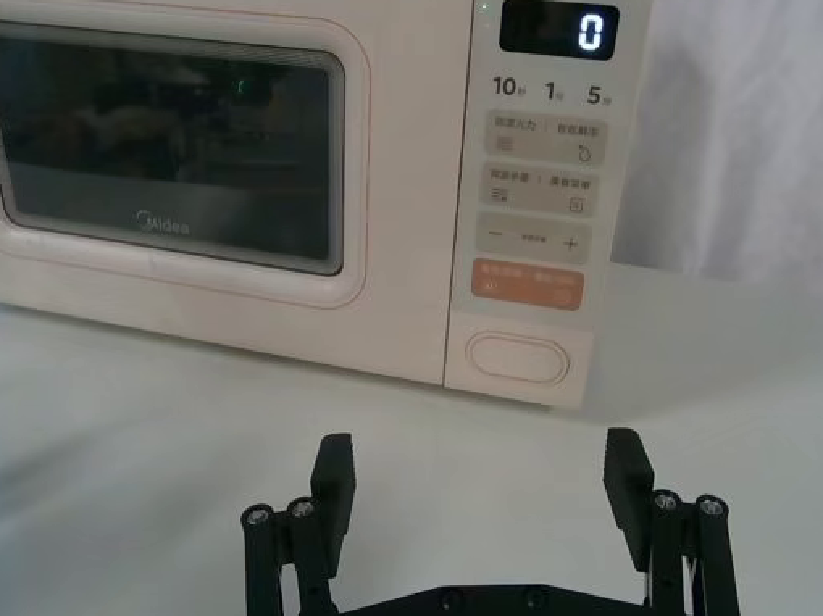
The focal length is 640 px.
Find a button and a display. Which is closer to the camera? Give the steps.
Button: at (534, 360), depth: about 35.6 cm
Display: at (567, 29), depth: about 28.9 cm
Compare the depths: 28.9 < 35.6
Closer to the camera: display
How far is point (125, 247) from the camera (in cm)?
39.0
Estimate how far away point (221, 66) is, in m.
0.334
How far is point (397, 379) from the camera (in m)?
0.399
